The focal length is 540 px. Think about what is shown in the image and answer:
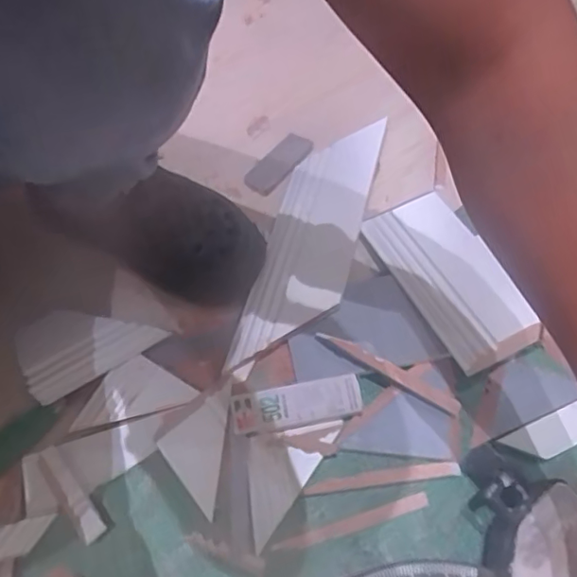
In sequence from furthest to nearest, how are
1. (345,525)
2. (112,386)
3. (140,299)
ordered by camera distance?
1. (140,299)
2. (112,386)
3. (345,525)

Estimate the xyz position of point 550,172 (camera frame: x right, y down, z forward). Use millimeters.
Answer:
(126, -56, 258)

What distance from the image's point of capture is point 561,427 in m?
0.507

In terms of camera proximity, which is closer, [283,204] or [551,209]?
[551,209]

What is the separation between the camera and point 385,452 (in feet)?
1.678

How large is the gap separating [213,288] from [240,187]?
6.73 inches

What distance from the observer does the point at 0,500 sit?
51.1cm

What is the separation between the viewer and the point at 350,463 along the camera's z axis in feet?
1.657

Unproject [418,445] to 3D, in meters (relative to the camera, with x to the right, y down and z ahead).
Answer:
(0.124, 0.149, 0.510)

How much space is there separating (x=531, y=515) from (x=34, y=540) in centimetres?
41.4

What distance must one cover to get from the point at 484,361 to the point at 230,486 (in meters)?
0.266

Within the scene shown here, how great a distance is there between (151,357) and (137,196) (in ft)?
0.547

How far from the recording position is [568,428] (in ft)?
1.657

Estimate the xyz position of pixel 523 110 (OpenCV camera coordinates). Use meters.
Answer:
(0.111, -0.084, 0.253)

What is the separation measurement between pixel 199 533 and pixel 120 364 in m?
0.179

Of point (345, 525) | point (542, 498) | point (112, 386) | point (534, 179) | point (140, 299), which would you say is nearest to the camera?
point (534, 179)

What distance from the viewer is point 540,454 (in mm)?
496

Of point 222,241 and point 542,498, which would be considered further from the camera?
point 222,241

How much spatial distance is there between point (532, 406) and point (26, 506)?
0.483 meters

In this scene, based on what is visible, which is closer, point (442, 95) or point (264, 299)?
point (442, 95)

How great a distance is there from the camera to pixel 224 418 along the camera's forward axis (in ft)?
1.694

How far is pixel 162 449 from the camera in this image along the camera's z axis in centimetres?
49.5

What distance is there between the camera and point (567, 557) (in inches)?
15.59
